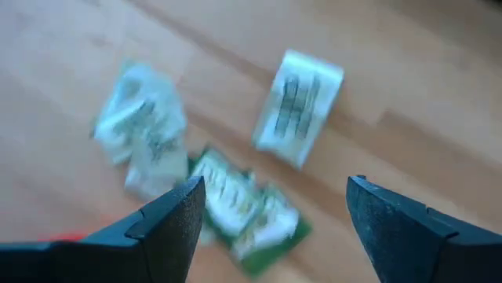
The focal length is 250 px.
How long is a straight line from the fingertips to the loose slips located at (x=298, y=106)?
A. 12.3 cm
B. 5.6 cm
B
